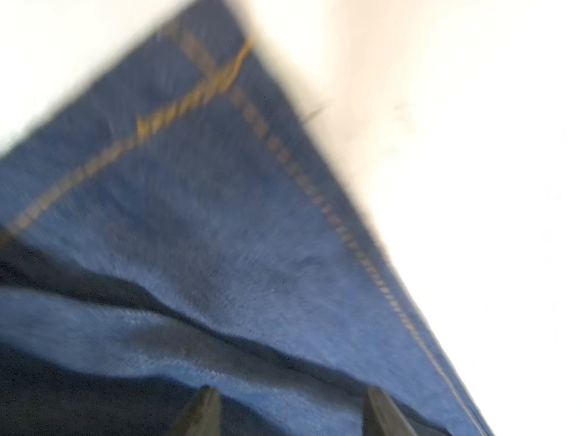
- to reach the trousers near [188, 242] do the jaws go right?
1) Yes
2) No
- 2) No
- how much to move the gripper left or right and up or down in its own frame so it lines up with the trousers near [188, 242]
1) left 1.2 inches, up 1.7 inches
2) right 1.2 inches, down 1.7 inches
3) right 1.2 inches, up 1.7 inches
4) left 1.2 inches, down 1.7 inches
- 1) left 1.2 inches, up 1.7 inches
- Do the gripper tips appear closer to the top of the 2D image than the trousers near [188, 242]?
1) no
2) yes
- 1) no
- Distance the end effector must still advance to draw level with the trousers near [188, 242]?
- 0.9 inches
